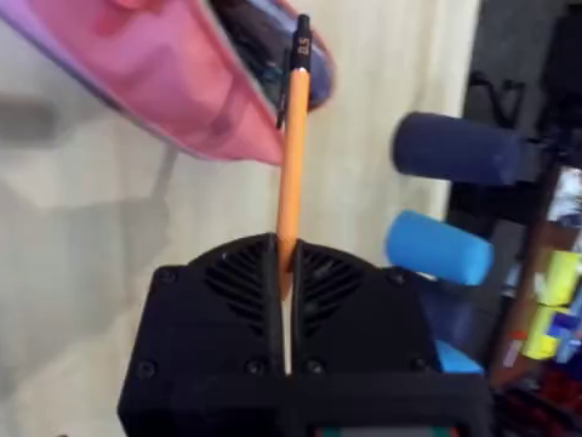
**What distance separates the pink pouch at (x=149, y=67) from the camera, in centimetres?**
Roughly 24.2 centimetres.

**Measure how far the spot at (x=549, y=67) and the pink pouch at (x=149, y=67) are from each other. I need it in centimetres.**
Roughly 296.3 centimetres.

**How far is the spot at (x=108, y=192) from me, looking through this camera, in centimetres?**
Roughly 30.7 centimetres.

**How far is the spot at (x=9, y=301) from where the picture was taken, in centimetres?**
Roughly 28.3 centimetres.

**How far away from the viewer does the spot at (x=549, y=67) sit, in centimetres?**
Roughly 261.0 centimetres.

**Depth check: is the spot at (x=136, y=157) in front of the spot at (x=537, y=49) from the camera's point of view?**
Yep.

